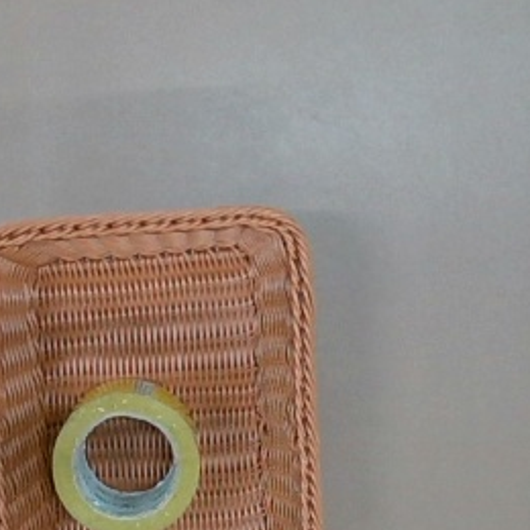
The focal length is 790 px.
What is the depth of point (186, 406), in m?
0.630
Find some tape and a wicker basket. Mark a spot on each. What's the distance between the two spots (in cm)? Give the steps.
Tape: at (117, 512), depth ≈ 60.4 cm
Wicker basket: at (192, 302), depth ≈ 62.0 cm
Offset across the image ≈ 17.0 cm
Depth offset = 62.0 - 60.4 = 1.6 cm
Total distance = √(offset across the image² + depth offset²) = √(17.0² + 1.6²) = 17.1 cm
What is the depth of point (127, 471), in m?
0.635
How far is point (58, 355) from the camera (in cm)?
62.3
